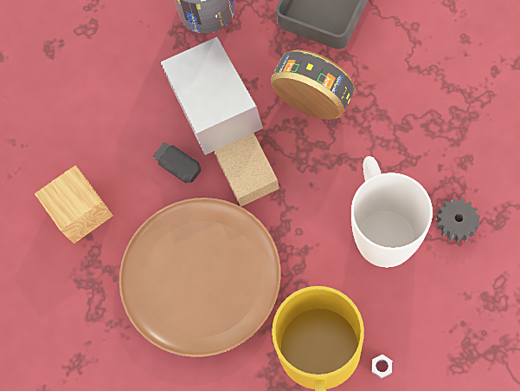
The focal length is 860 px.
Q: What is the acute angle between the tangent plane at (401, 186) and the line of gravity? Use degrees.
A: 2
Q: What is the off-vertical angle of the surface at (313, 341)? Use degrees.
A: 90
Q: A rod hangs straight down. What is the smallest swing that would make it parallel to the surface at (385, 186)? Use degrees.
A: 3
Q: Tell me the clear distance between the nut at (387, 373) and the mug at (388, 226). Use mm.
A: 88
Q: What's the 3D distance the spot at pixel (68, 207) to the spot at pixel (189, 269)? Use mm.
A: 137
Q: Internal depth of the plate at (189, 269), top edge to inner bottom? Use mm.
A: 13
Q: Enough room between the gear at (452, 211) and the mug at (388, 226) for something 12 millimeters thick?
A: yes
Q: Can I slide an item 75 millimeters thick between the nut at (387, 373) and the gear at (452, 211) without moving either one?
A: yes
